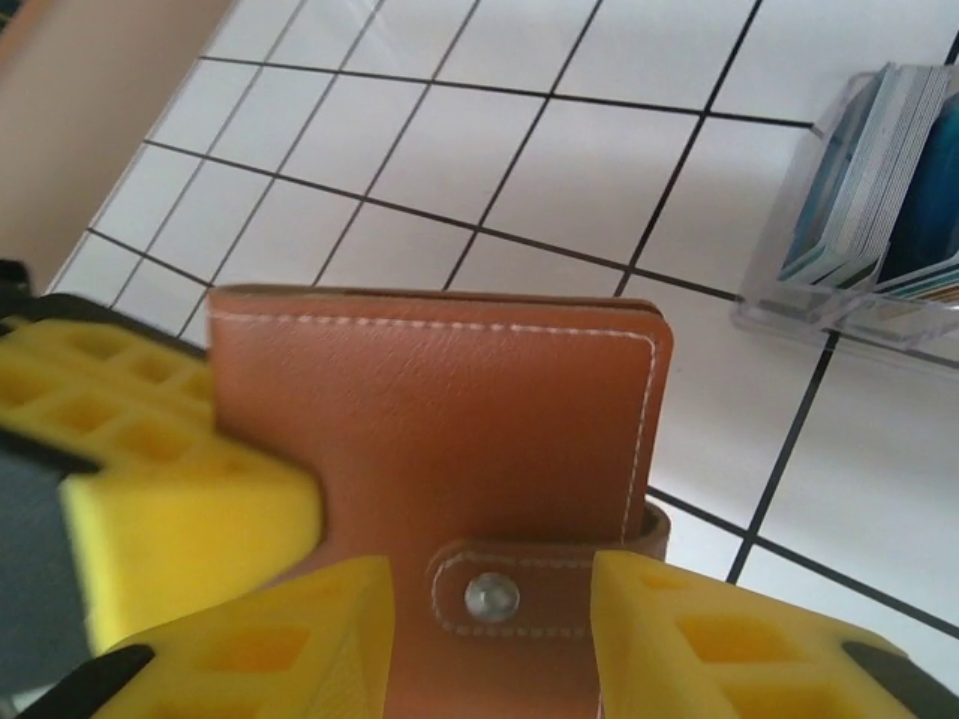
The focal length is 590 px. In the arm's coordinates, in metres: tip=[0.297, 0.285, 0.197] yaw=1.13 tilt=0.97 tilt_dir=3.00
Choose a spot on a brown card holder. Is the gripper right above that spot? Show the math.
Brown card holder: at (474, 430)
Where the gripper would land: (517, 589)
Offset right in the image ≈ 0.000 m
Offset up in the image ≈ 0.024 m
Image right, in the arm's axes = (cos(yaw), sin(yaw)) = (cos(1.13), sin(1.13)) = (0.427, 0.904)
Image up, in the arm's axes = (-sin(yaw), cos(yaw)) = (-0.904, 0.427)
Move = offset right × image right + offset up × image up = 0.000 × (0.427, 0.904) + 0.024 × (-0.904, 0.427) = (-0.022, 0.010) m
New position = tip + move = (0.297, 0.285) + (-0.022, 0.010) = (0.275, 0.295) m
Distance to move = √((-0.022)² + 0.010²) = 0.024 m
Lined up (within 0.02 m)? 0.024 ≥ 0.02, so no
